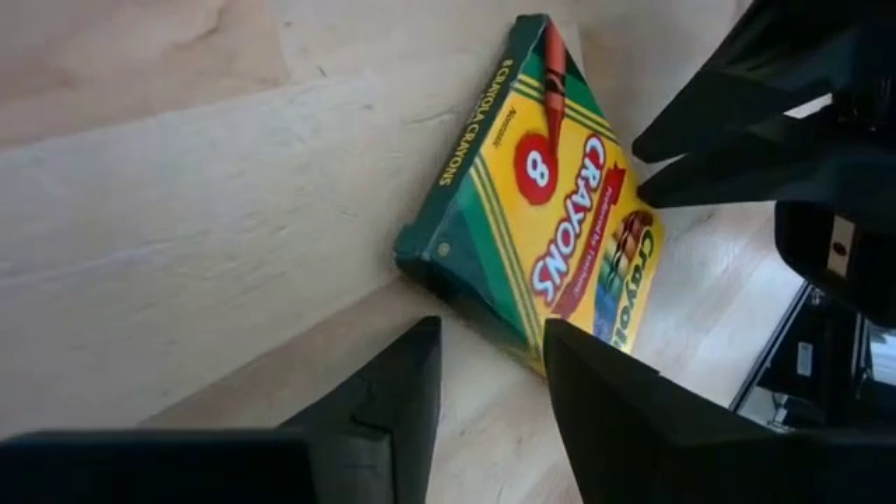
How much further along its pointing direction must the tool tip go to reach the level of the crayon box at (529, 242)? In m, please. Depth-wise, along the approach, the crayon box at (529, 242) lies in front of the fingers by 0.009 metres.
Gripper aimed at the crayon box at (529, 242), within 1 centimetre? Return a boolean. False
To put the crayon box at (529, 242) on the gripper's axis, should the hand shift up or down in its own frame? To aim directly at the crayon box at (529, 242), the end effector must shift, in its own frame, up.
